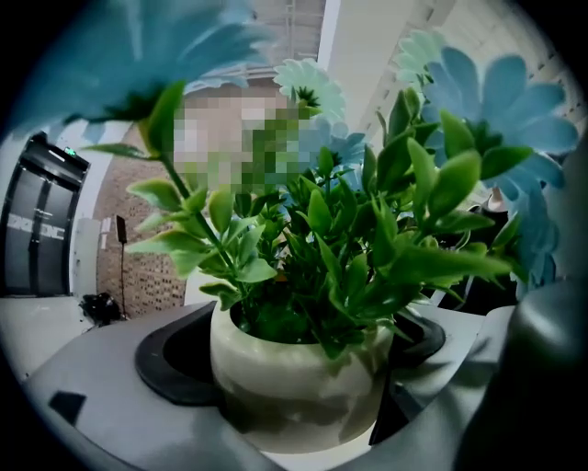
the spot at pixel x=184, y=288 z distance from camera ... 140.8 centimeters
